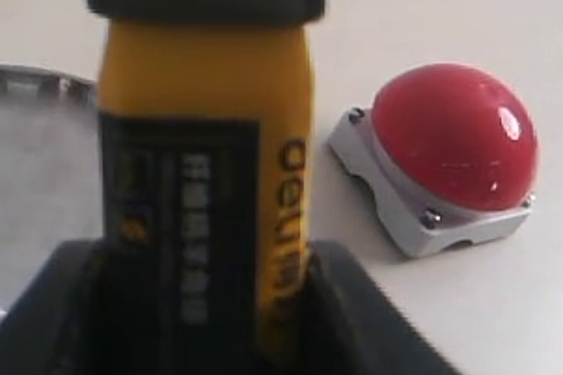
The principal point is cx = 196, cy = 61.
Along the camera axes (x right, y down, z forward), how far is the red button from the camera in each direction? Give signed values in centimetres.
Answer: [13.0, 3.1, 47.1]
